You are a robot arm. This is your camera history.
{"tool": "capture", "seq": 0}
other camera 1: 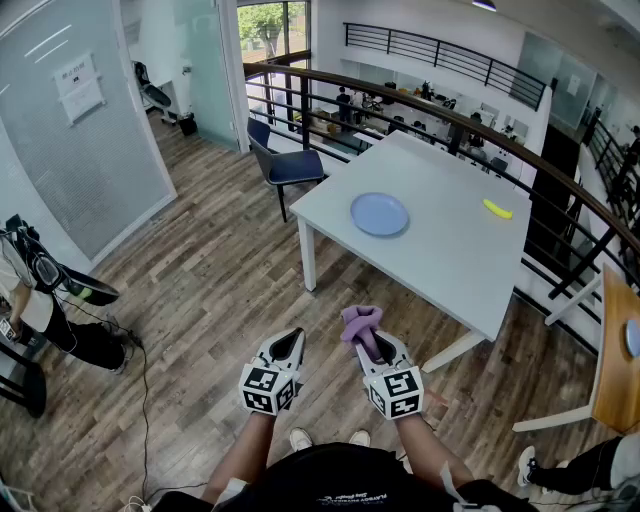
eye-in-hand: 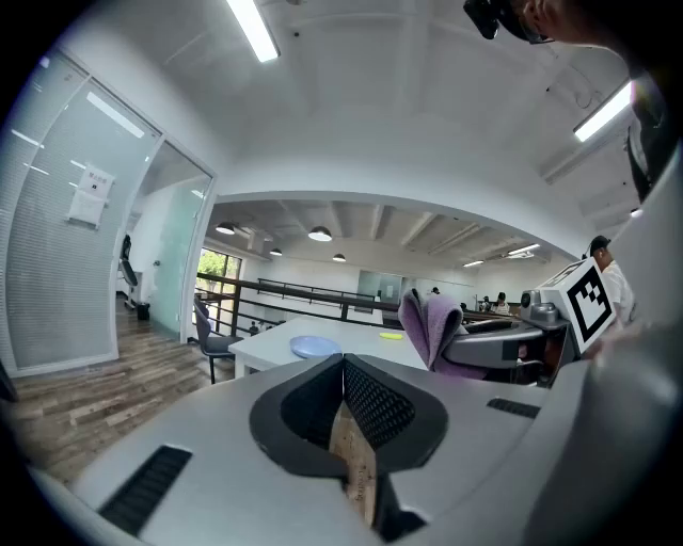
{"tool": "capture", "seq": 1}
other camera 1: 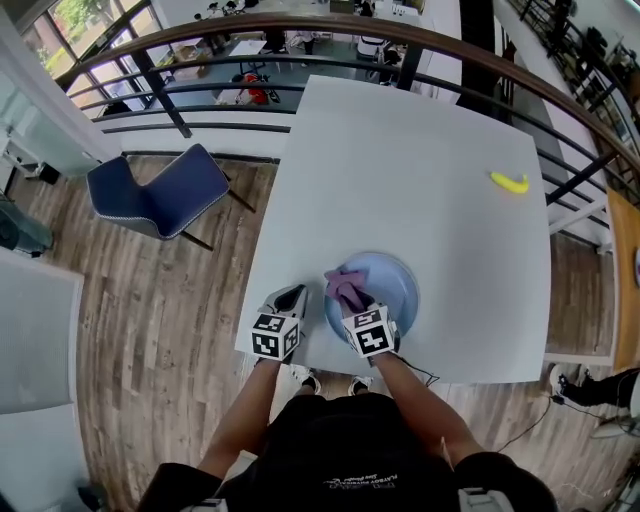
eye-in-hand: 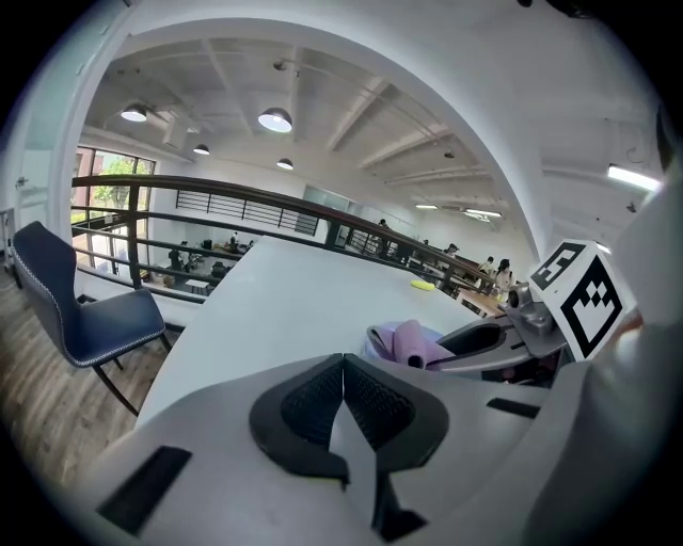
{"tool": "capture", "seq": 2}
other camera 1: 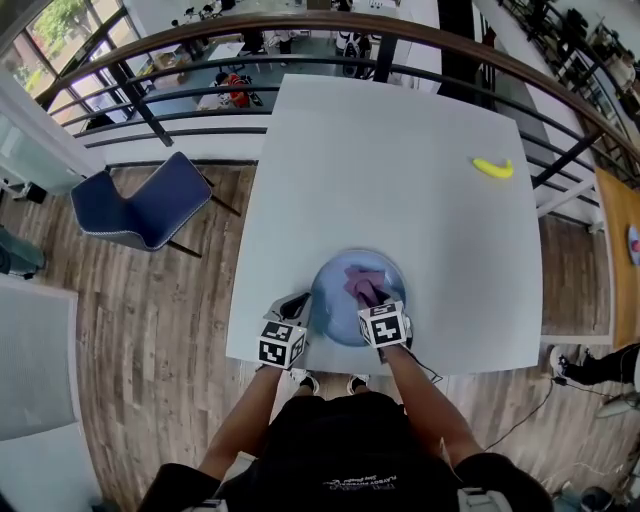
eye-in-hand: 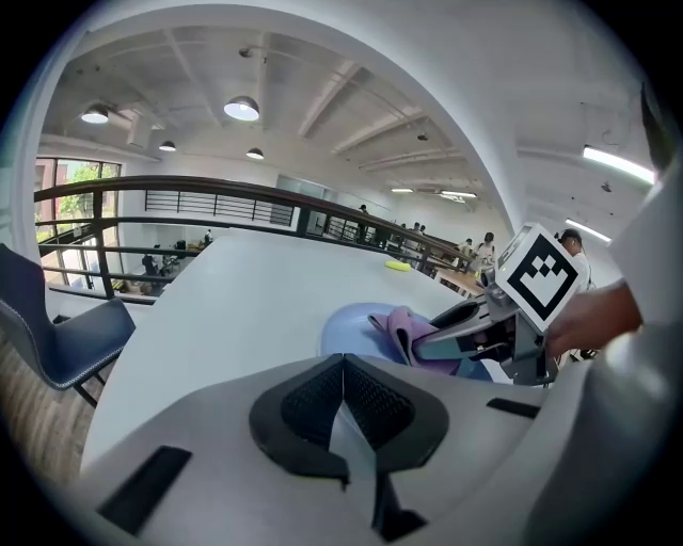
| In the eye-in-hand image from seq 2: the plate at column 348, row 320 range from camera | 25 centimetres |
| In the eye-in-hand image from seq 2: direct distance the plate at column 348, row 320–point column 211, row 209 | 750 centimetres |
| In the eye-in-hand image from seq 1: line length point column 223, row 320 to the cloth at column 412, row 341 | 25 centimetres |
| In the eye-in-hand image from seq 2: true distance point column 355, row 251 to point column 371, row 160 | 636 centimetres |
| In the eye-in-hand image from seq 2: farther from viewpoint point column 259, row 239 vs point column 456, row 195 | point column 456, row 195 |
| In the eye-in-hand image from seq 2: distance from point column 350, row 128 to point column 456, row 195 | 395 centimetres |
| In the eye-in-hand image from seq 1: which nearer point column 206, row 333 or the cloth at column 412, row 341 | the cloth at column 412, row 341 |
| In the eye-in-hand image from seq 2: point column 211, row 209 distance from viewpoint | 507 centimetres |
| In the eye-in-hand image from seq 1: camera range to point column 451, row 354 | 14 centimetres |
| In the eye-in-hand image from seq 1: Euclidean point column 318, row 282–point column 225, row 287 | 24 centimetres |
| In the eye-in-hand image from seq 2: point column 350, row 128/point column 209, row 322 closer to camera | point column 209, row 322 |
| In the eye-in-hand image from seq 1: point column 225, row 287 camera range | 27 centimetres |
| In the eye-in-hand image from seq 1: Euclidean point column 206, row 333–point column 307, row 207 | 85 centimetres |
